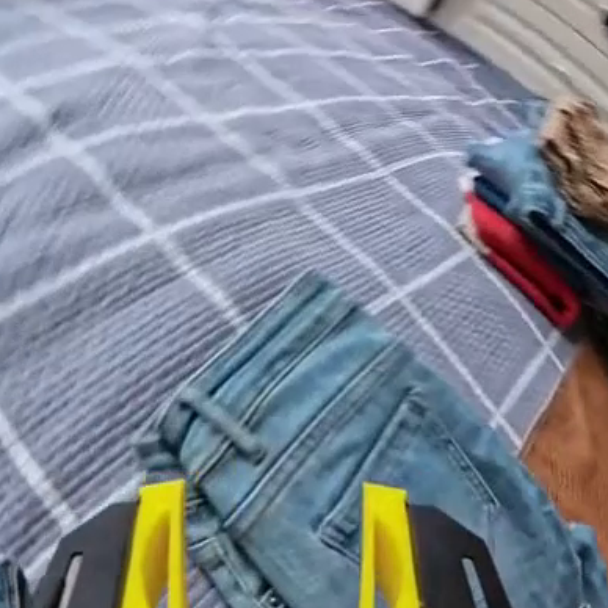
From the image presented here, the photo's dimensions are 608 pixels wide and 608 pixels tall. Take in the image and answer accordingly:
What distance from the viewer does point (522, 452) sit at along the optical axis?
547mm

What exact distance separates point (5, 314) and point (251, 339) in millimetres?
229

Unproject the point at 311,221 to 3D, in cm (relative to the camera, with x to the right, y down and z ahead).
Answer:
(1.0, -11.6, 64.1)

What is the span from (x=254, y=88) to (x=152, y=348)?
25.02 inches

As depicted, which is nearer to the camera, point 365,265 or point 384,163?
point 365,265

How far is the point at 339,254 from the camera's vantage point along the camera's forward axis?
0.62 m

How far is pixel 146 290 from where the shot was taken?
0.43 metres

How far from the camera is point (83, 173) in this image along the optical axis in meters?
0.51

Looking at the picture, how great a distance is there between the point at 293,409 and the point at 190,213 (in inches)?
11.08

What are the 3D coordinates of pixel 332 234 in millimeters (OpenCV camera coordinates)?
(41, -99, 644)

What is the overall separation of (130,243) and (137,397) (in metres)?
0.18

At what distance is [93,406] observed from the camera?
334mm

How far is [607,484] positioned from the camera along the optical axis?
61.1 centimetres

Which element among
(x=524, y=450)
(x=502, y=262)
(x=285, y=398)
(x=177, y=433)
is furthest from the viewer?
(x=502, y=262)

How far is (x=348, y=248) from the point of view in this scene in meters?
0.64

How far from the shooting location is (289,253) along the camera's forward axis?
0.56 meters

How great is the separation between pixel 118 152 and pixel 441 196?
577 millimetres

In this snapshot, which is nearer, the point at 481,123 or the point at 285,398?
the point at 285,398

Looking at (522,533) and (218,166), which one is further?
(218,166)

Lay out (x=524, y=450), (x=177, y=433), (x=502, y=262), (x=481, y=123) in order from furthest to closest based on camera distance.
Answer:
(x=481, y=123)
(x=502, y=262)
(x=524, y=450)
(x=177, y=433)

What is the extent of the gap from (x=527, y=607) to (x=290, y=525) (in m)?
0.30

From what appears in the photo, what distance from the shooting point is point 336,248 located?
62.5 centimetres

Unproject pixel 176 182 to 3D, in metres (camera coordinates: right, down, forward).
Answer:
(-0.154, -0.160, 0.556)
